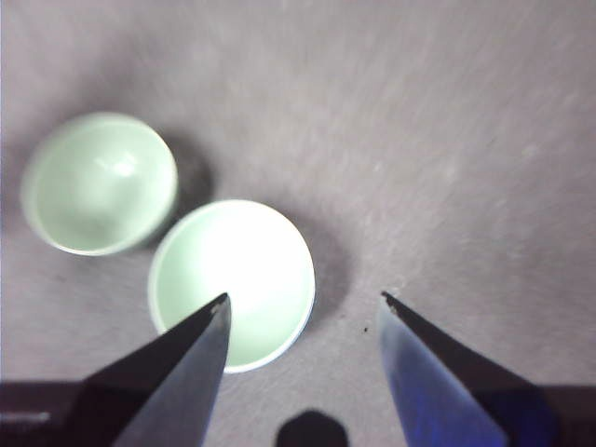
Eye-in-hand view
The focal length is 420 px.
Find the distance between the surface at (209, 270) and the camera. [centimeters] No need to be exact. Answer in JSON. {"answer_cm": 40}
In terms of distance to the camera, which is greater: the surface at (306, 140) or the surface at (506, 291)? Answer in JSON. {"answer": "surface at (306, 140)"}
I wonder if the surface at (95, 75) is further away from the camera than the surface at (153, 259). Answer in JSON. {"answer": true}
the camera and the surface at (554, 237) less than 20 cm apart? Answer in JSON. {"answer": false}
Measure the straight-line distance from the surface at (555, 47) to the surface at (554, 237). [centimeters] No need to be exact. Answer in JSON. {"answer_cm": 23}
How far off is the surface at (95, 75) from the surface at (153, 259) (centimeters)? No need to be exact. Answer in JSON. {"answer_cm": 24}
